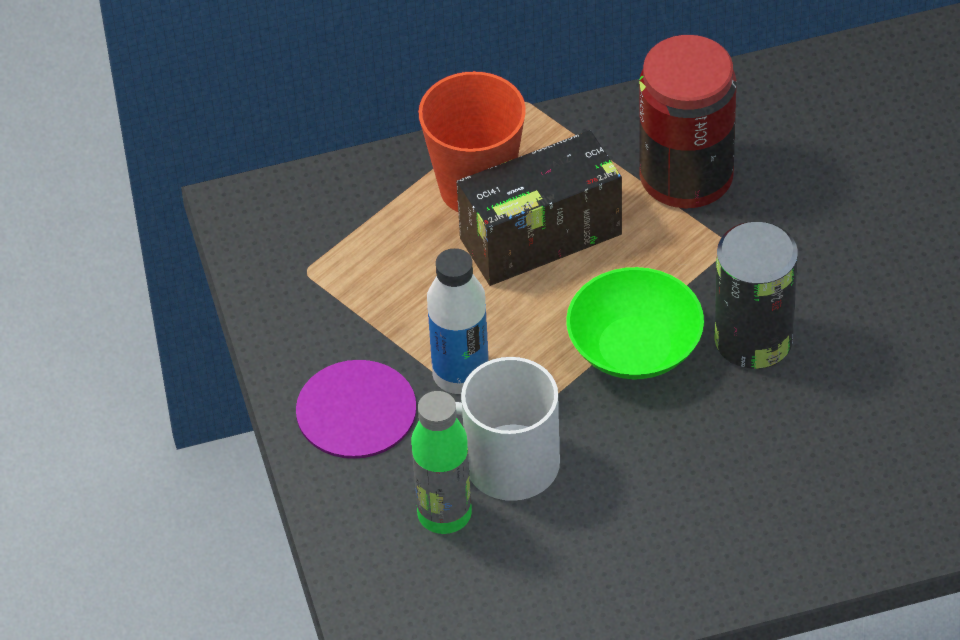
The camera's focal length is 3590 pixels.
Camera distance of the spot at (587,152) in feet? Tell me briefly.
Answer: Looks like 10.1 ft.
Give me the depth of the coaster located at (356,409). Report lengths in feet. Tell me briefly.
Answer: Approximately 9.8 ft.
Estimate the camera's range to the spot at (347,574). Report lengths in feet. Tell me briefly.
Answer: It's about 9.5 ft away.
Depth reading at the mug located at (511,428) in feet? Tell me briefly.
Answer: Close to 9.8 ft.
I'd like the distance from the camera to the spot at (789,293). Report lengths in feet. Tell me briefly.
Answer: The spot at (789,293) sits about 9.7 ft away.
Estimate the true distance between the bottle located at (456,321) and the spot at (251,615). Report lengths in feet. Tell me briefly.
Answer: Approximately 3.4 ft.
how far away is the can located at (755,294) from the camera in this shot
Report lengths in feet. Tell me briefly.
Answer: Maybe 9.6 ft.
